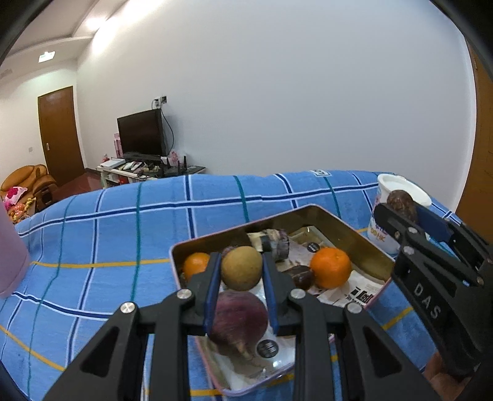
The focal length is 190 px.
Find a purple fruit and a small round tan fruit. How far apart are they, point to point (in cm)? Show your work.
Purple fruit: pixel (239, 321), depth ≈ 11.6 cm
Small round tan fruit: pixel (242, 271), depth ≈ 10.2 cm
Offset across the image ≈ 4.3 cm
Depth offset = 11.6 - 10.2 = 1.4 cm
Distance = √(offset across the image² + depth offset²) = √(4.3² + 1.4²) = 4.5 cm
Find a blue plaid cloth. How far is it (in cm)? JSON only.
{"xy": [123, 222], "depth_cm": 23.8}
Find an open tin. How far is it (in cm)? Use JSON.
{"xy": [354, 230], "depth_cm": 19.7}
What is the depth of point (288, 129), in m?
1.102
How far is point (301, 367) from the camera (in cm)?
4.4
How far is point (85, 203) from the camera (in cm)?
24.1
